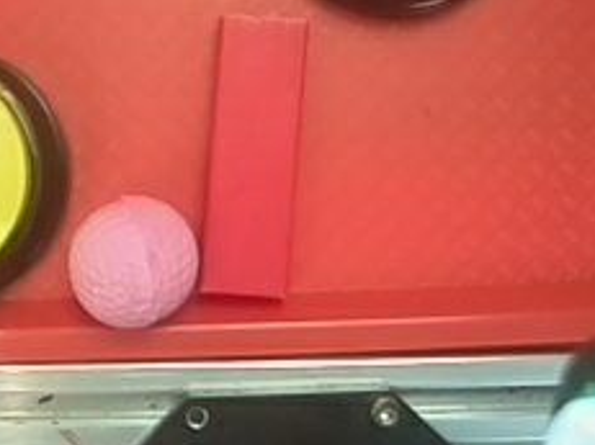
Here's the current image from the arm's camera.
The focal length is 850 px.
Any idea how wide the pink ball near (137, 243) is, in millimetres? 38 millimetres
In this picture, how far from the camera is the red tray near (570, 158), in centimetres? 28.2 centimetres
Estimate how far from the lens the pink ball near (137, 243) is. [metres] 0.250 metres
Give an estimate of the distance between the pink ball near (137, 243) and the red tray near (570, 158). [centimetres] 14.7 centimetres
